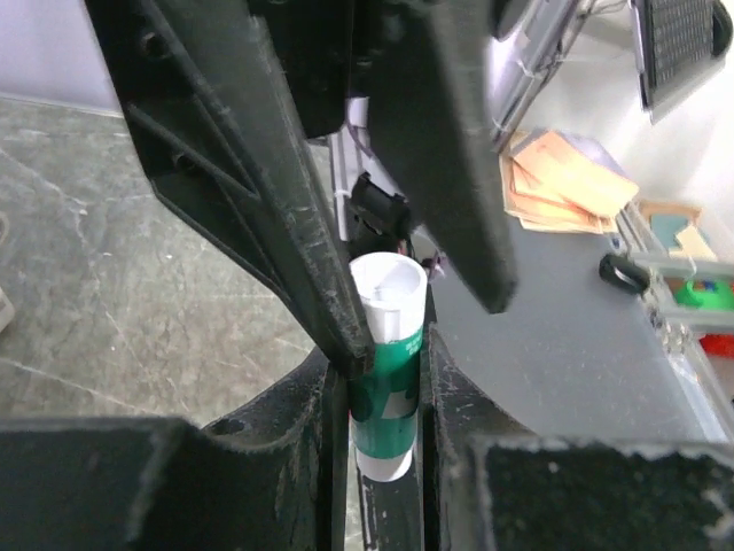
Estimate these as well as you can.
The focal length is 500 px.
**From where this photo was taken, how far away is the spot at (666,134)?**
121.0 centimetres.

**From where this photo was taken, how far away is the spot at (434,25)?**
10.0 centimetres.

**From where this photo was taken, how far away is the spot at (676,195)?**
140.4 centimetres.

